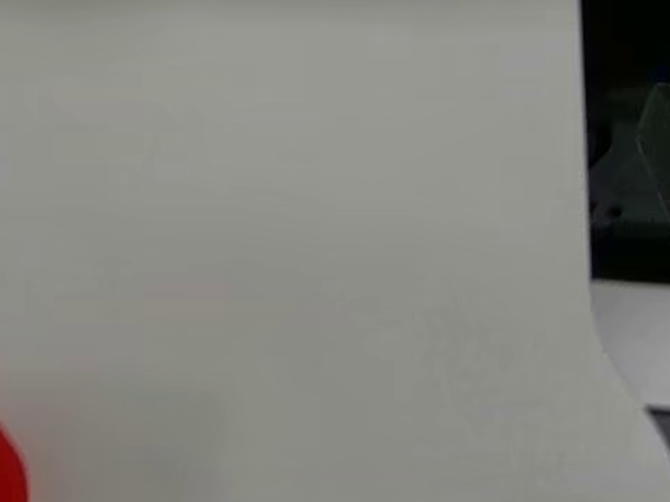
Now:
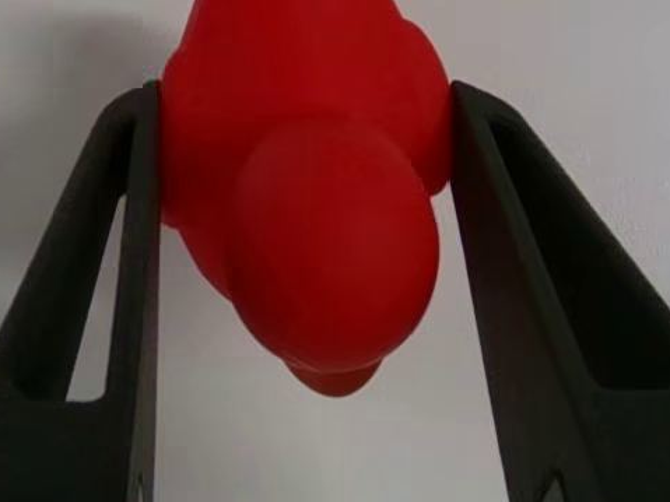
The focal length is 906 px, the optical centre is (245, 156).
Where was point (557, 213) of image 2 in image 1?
on the gripper
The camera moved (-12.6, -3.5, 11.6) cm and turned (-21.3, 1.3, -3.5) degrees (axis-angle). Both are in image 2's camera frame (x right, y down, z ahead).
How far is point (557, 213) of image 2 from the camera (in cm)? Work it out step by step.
Match in image 1: it moves with the camera, so can't triangulate
Depth by eye ≈ 9.8 cm
